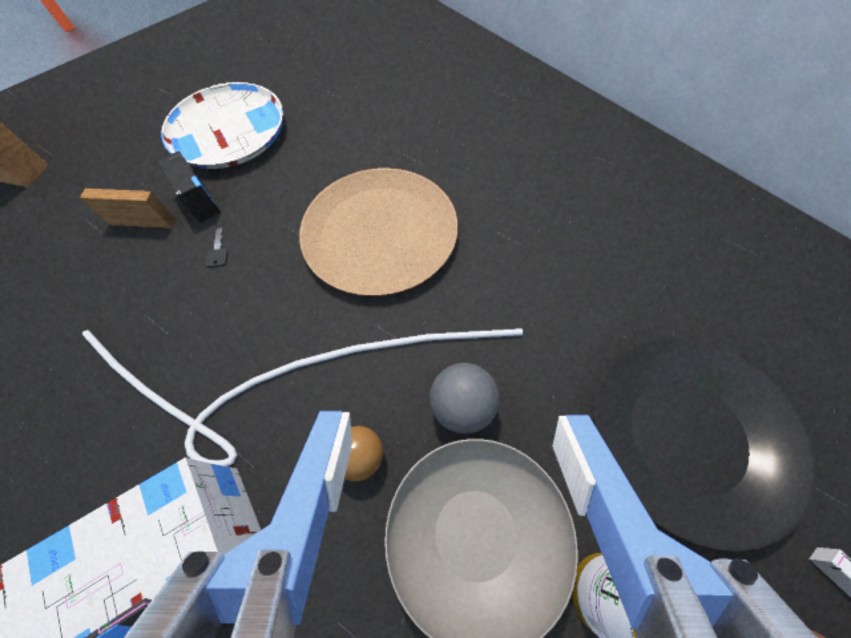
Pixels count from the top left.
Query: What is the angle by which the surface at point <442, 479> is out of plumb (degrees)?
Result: roughly 59°
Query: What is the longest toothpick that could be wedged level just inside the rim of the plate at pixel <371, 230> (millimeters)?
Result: roughly 168 mm
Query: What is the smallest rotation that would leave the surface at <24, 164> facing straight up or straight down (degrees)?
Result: roughly 90°
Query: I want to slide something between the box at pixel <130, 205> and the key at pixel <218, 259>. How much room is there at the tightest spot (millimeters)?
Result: roughly 55 mm
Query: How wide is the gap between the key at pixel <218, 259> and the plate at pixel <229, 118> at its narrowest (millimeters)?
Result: roughly 85 mm
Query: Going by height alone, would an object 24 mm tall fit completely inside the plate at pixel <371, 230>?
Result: no
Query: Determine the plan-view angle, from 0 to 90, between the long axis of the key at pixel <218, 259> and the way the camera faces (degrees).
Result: roughly 3°
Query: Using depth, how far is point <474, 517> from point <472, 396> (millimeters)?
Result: roughly 101 mm
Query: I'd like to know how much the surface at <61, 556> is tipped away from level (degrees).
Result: roughly 0°
